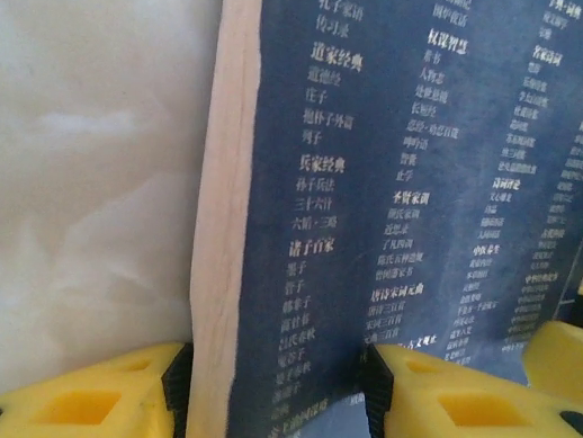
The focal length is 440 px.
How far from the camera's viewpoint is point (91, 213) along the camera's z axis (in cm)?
7.3

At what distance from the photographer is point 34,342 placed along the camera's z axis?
75mm

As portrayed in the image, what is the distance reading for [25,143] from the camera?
0.212ft

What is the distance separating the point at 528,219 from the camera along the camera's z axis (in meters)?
0.12

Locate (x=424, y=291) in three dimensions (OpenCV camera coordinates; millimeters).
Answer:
(31, 16, 103)

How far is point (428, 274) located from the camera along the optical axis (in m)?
0.10

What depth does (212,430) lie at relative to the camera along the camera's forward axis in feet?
0.26

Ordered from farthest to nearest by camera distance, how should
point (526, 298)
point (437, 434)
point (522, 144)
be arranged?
point (526, 298) > point (522, 144) > point (437, 434)

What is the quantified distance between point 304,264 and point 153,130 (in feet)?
0.11

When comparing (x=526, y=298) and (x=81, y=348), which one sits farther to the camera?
(x=526, y=298)

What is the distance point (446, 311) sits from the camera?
0.362 feet

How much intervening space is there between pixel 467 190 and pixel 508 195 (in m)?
0.02

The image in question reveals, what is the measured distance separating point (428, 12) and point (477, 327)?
0.08 m

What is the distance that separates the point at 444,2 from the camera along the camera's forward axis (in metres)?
0.08

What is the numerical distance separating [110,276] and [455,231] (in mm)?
74

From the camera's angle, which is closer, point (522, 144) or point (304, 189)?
point (304, 189)

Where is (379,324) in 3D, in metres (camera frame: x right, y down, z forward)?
(0.019, 0.023, 0.098)

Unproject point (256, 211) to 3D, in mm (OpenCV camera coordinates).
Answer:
(-6, -1, 70)

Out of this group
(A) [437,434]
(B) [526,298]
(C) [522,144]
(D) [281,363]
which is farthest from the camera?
(B) [526,298]

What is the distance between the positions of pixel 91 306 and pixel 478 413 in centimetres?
6.8

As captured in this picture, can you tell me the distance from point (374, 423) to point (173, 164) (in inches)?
2.49

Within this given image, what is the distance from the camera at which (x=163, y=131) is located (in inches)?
2.91
